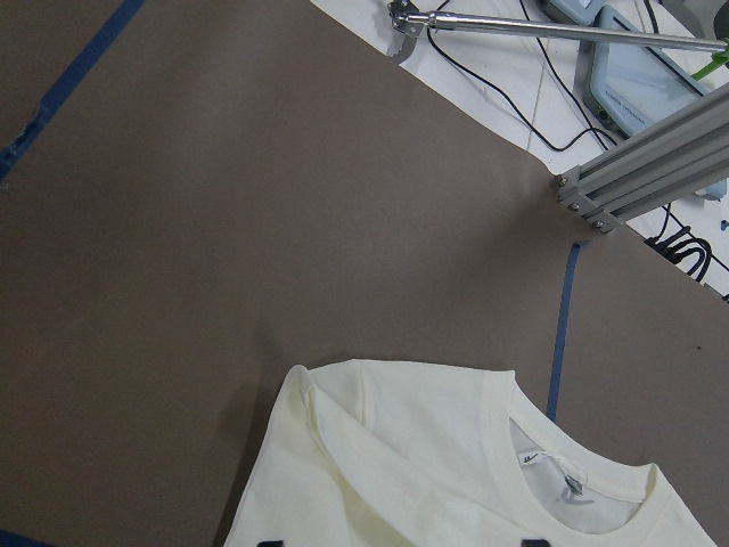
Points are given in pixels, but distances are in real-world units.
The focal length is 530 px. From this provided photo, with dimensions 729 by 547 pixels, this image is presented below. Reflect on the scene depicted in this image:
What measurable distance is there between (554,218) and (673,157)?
0.106 meters

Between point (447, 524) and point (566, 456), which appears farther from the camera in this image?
point (566, 456)

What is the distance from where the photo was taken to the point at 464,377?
0.380 metres

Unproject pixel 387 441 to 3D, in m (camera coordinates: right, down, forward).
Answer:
(0.014, 0.104, 0.335)

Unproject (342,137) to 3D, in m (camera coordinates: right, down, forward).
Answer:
(-0.017, -0.103, 0.392)

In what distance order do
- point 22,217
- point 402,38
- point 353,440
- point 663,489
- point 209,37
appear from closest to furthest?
1. point 22,217
2. point 353,440
3. point 209,37
4. point 663,489
5. point 402,38

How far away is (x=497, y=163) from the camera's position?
46.7 cm

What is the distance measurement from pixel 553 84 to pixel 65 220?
2.173ft

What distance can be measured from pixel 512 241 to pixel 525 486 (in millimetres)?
193

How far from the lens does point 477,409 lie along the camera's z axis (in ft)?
1.240

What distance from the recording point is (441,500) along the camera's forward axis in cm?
34.0

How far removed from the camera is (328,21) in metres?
0.420

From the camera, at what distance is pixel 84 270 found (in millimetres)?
281

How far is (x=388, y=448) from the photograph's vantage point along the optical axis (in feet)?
1.095

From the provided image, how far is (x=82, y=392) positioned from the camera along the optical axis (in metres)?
0.263

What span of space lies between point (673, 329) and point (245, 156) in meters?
0.444

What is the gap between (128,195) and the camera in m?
0.303

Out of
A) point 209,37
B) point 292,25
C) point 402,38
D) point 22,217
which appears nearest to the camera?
point 22,217

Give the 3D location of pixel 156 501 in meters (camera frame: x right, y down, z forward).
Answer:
(-0.104, 0.113, 0.265)

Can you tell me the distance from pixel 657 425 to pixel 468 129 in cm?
31.2

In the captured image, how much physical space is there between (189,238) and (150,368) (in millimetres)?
79

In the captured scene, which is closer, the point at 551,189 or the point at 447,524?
the point at 447,524

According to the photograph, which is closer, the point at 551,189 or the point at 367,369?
the point at 367,369
